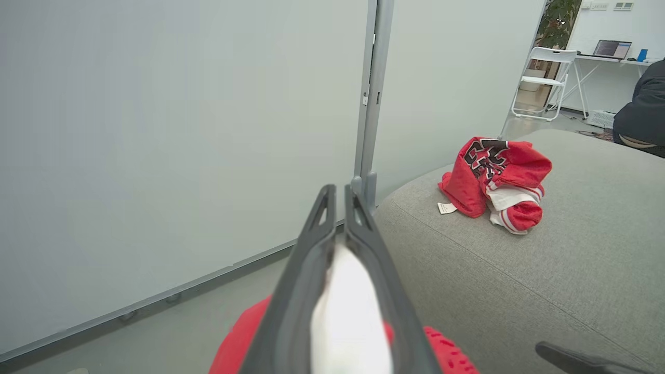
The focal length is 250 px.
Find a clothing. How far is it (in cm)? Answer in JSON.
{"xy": [502, 169], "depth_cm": 43.8}
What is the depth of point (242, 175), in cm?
58.7
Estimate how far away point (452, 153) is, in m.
1.134
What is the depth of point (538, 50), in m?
2.692
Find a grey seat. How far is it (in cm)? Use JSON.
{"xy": [562, 286], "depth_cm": 33.7}
